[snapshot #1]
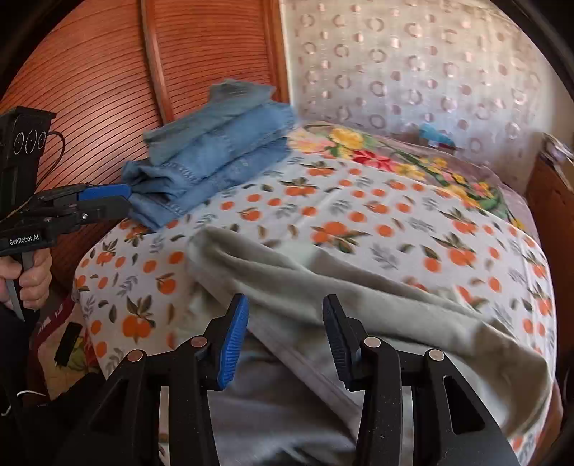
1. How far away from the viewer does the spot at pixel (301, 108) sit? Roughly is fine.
Approximately 1.9 m.
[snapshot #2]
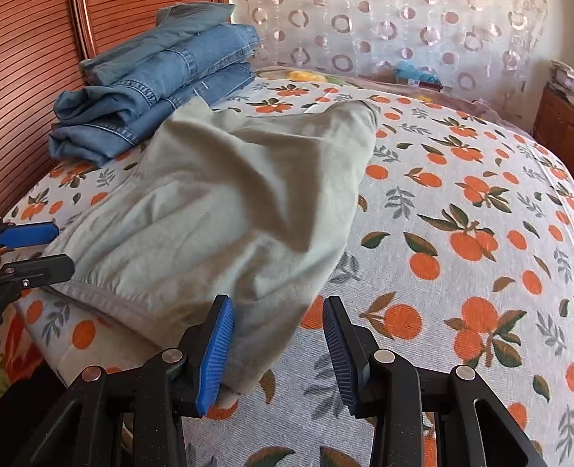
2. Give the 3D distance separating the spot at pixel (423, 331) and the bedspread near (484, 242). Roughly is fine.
Approximately 0.1 m.
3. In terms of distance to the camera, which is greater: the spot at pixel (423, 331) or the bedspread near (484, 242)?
The bedspread near (484, 242).
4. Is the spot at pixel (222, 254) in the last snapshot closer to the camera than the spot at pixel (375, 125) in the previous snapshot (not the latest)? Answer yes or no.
Yes.
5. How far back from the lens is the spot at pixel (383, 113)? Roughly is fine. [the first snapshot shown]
Approximately 1.5 m.
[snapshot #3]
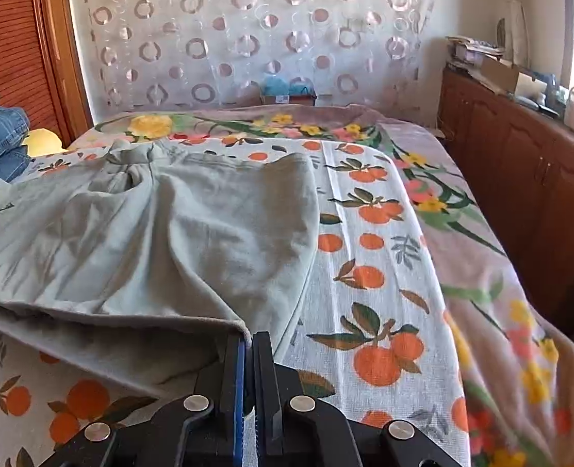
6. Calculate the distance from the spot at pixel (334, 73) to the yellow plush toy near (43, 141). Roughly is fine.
Approximately 1.7 m.
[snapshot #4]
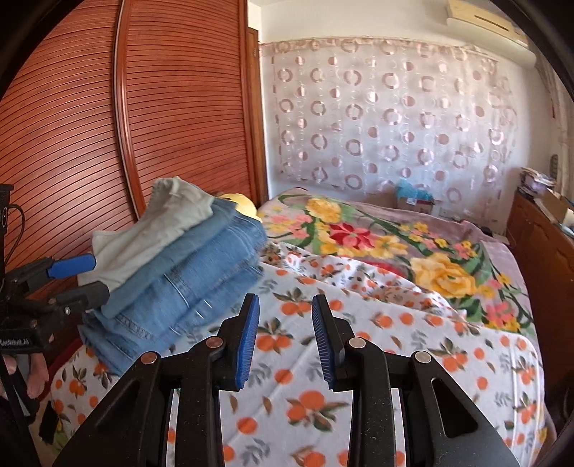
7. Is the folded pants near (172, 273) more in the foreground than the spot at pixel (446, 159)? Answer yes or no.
Yes.
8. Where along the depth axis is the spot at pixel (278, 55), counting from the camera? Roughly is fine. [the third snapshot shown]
Approximately 1.8 m.
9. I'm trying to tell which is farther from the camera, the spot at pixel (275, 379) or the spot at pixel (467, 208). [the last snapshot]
The spot at pixel (467, 208).
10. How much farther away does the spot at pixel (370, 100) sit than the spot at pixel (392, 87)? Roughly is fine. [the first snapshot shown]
Approximately 0.2 m.
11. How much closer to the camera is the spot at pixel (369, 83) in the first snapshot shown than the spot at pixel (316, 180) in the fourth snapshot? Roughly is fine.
0.7 m.
